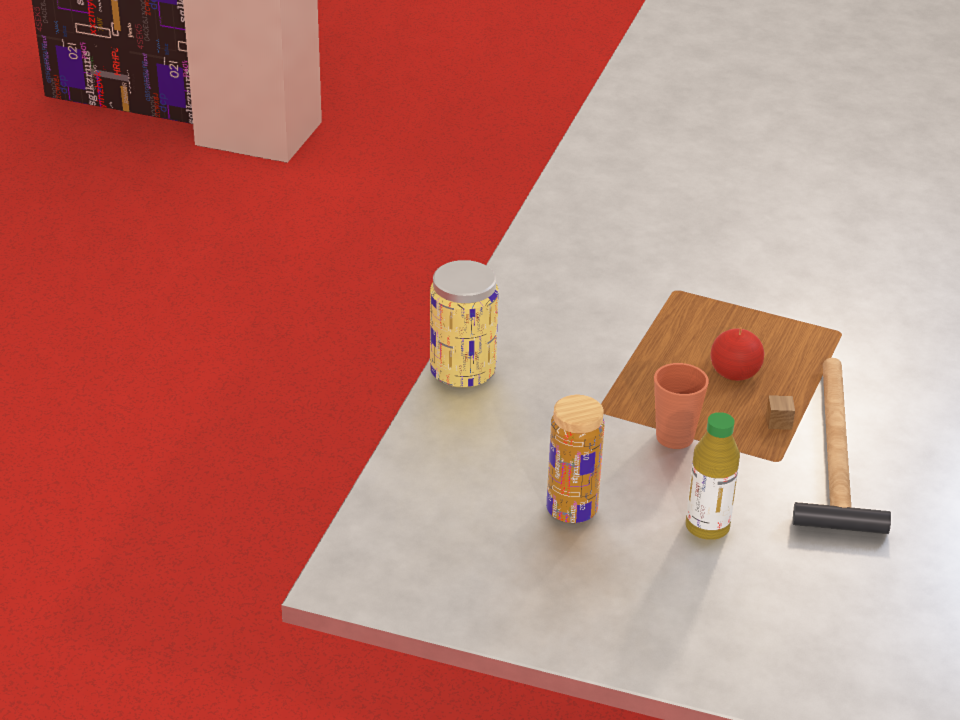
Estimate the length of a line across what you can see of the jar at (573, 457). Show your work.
Real span: about 5.9 cm
Endpoints: (549, 456), (601, 460)
Apparent span = sqrt((601 - 549)^2 + (460 - 456)^2) = 52 px
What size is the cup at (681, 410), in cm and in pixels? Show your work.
Real span: about 10.4 cm
Endpoints: (681, 363), (681, 448)
Apparent span = 448 - 363 = 85 px
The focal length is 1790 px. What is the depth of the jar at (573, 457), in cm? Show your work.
Depth = focal length * real span / apparent span = 1790 * 5.9 / 52 = 203.1 cm
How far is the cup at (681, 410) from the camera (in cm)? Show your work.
Depth = focal length * real span / apparent span = 1790 * 10.4 / 85 = 219.0 cm
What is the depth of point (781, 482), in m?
2.153
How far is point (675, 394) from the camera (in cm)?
214.0
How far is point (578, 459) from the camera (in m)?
2.020
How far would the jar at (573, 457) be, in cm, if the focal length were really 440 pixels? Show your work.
Depth = focal length * real span / apparent span = 440 * 5.9 / 52 = 49.9 cm
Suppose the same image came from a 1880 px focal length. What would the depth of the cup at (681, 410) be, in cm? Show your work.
Depth = focal length * real span / apparent span = 1880 * 10.4 / 85 = 230.0 cm
